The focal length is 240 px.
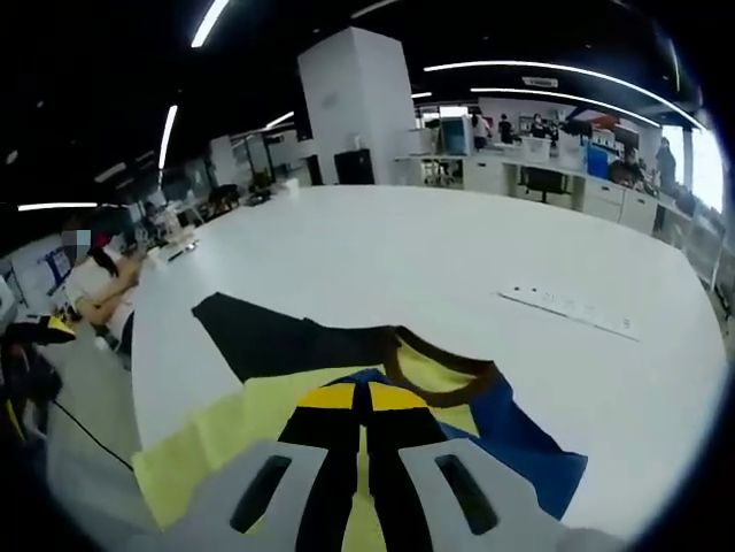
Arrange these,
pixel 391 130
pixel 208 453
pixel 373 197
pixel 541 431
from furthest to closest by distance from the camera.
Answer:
1. pixel 391 130
2. pixel 373 197
3. pixel 208 453
4. pixel 541 431

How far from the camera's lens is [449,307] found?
1.156 ft

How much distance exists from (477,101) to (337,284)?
279.43 inches

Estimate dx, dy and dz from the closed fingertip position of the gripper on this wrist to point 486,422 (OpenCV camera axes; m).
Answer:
(0.109, 0.088, 0.057)

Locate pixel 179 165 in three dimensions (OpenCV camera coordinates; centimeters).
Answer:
(-428.0, -259.5, 401.9)

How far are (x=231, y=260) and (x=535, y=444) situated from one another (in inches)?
31.54

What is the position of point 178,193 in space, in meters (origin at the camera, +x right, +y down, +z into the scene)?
(-4.327, -1.934, 4.240)

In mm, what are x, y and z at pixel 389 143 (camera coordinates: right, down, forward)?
(318, -1597, 2599)

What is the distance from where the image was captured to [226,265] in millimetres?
644

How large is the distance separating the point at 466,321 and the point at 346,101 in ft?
9.65

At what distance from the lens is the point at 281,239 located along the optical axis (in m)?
0.72

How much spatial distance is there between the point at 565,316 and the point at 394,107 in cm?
310.0

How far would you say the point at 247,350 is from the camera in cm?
33.6

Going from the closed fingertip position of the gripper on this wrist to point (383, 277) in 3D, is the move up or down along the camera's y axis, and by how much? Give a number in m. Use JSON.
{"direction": "up", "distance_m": 0.053}

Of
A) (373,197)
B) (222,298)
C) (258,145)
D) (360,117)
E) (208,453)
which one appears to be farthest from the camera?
(258,145)

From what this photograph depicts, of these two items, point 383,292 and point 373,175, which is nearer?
point 383,292

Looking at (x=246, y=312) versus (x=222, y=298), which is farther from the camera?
(x=222, y=298)

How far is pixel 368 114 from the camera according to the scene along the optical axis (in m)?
2.27

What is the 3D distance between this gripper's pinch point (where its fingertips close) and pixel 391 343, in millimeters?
171

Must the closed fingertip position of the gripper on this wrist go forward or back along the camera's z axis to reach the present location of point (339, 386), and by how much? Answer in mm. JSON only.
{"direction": "back", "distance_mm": 27}

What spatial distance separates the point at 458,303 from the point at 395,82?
323.9cm

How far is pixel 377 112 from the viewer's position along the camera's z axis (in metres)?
2.34

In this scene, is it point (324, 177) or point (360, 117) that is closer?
point (360, 117)

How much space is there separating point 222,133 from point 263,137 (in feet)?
3.64

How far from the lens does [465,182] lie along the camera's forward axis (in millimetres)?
2013

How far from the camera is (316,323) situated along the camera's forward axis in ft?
1.18

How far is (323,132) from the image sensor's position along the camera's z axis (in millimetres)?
2790
